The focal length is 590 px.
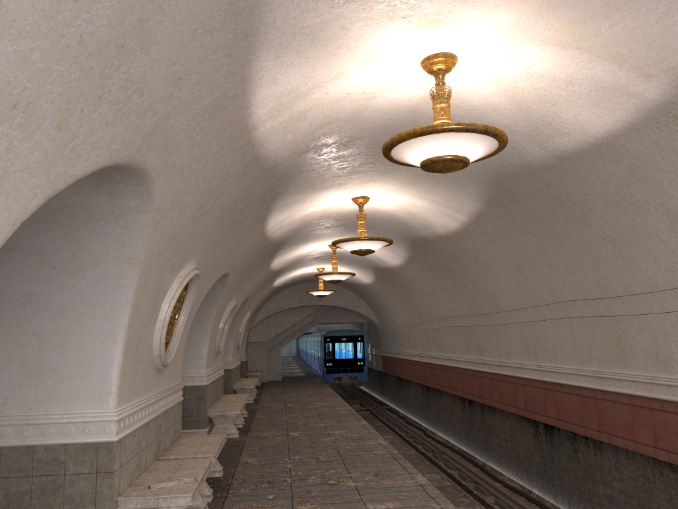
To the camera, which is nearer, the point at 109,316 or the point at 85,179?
the point at 85,179

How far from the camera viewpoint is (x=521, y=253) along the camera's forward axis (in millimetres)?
8826

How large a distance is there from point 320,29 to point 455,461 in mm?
10484

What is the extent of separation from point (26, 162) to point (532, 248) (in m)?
7.24

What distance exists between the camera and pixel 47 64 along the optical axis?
2225mm

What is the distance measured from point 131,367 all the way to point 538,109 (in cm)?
444

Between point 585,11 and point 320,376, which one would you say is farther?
point 320,376

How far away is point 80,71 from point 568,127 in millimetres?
4549

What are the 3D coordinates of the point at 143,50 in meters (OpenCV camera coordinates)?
(-0.92, -0.96, 2.76)

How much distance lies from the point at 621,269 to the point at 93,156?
5.93m

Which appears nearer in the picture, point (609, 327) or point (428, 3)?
point (428, 3)

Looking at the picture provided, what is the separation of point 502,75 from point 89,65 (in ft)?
12.1

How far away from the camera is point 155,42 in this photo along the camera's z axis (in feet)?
9.17

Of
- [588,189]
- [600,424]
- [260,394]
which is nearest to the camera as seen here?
[588,189]

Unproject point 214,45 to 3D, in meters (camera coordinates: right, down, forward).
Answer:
(-0.69, -1.16, 3.26)

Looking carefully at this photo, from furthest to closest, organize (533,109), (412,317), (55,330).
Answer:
(412,317)
(533,109)
(55,330)

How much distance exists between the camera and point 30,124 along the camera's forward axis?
7.67 feet

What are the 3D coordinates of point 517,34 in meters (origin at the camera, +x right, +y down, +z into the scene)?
(1.35, -1.66, 4.44)

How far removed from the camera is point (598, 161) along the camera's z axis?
5.80 meters

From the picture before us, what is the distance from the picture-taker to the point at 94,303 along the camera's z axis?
15.9ft

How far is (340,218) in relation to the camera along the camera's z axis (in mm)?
11167

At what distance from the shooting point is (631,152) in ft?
17.6

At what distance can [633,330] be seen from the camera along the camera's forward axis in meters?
6.94
